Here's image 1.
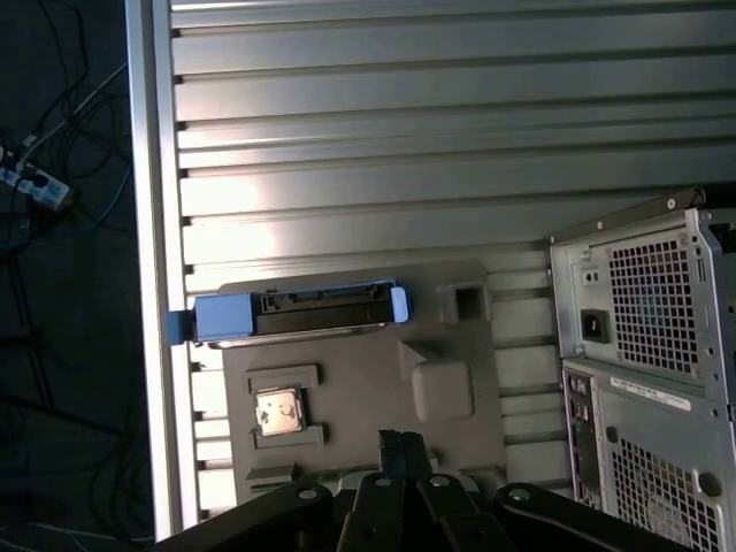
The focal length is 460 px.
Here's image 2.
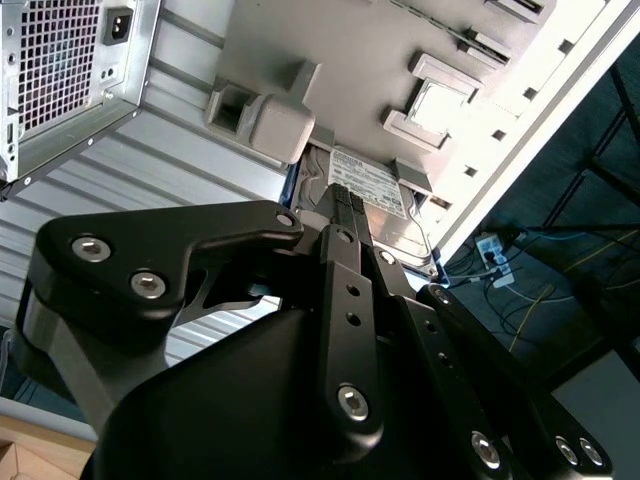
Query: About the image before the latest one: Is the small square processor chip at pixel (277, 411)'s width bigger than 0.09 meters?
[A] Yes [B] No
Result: B
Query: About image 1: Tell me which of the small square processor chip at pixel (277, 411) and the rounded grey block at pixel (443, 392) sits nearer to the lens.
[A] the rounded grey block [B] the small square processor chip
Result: A
